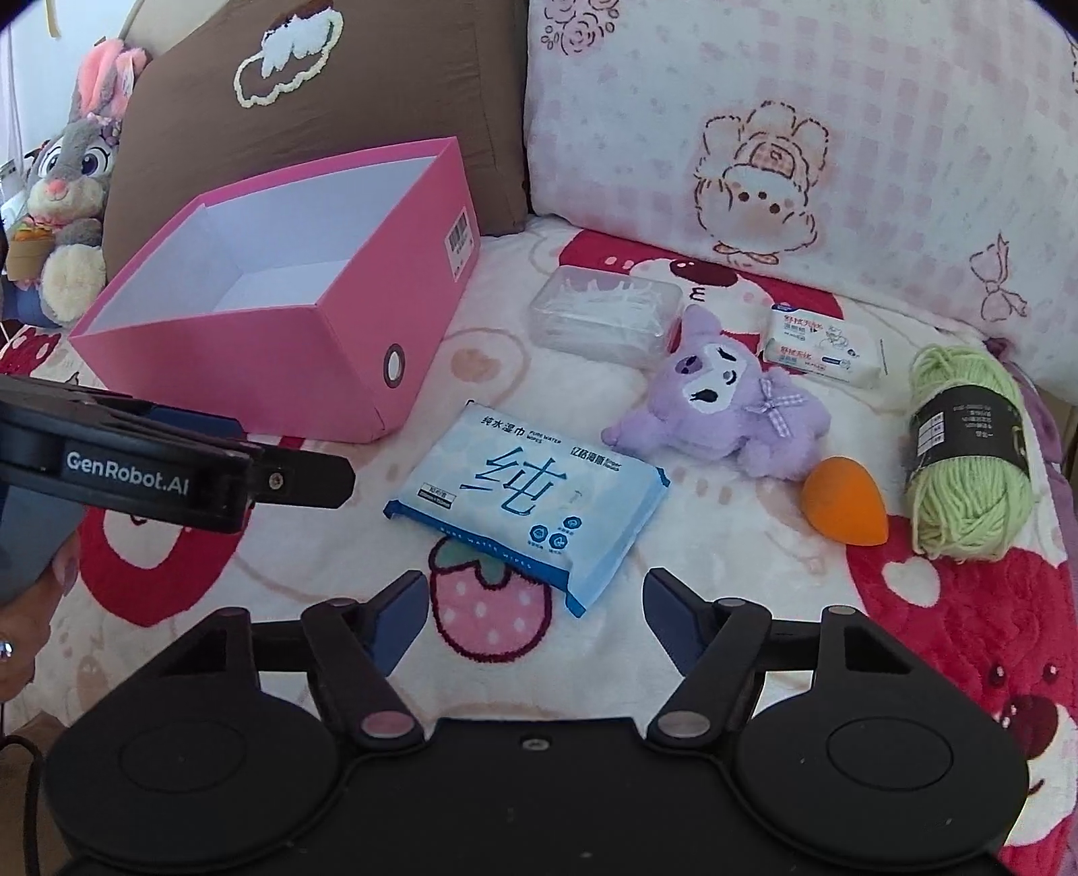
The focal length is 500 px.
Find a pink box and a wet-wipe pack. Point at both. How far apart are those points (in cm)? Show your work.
Pink box: pixel (364, 284), depth ≈ 23.4 cm
Wet-wipe pack: pixel (559, 509), depth ≈ 23.0 cm
Gap across the image ≈ 14.9 cm
Depth gap = 23.4 - 23.0 = 0.4 cm
Straight-line distance = sqrt(gap across the image^2 + depth gap^2) = sqrt(14.9^2 + 0.4^2) = 14.9 cm
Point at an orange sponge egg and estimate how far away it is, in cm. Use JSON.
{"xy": [843, 509], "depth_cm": 21.1}
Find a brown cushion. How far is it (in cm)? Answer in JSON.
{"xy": [409, 68], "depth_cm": 29.9}
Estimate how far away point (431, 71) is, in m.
0.302
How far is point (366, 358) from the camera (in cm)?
24.9
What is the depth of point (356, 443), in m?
0.301
